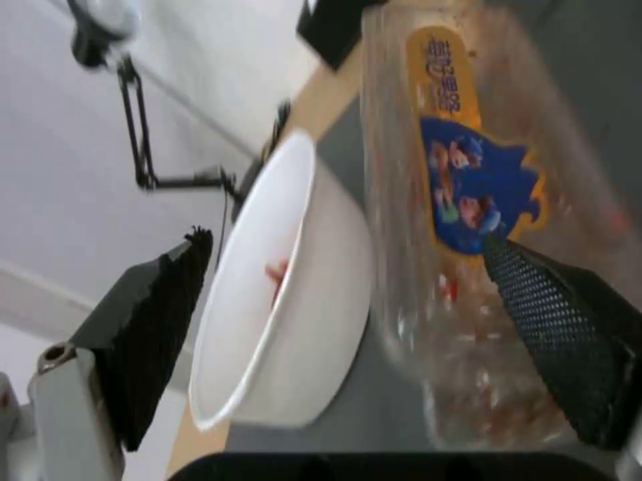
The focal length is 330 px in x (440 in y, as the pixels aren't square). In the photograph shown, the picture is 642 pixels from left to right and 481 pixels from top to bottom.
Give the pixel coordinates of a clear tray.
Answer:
[469,220]

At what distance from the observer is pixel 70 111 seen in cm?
82.6

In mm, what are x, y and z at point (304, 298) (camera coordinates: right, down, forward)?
(-13, 34, 244)

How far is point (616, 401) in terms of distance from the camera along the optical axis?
68 millimetres

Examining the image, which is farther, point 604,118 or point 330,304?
point 330,304

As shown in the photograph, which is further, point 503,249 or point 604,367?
point 503,249

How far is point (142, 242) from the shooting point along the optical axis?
986mm

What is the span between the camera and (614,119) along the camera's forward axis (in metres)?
0.188

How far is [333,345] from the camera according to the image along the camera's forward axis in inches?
10.36

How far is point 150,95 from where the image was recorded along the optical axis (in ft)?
2.818

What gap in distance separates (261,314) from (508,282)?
14.25 inches

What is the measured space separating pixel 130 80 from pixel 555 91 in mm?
702

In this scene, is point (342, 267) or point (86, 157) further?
point (86, 157)

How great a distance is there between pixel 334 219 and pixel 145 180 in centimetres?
65.2

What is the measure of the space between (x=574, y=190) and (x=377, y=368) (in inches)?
6.73

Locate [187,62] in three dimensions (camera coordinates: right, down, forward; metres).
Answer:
(-0.327, -0.321, 0.788)

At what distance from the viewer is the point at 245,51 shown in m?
0.741

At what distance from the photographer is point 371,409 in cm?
26.9
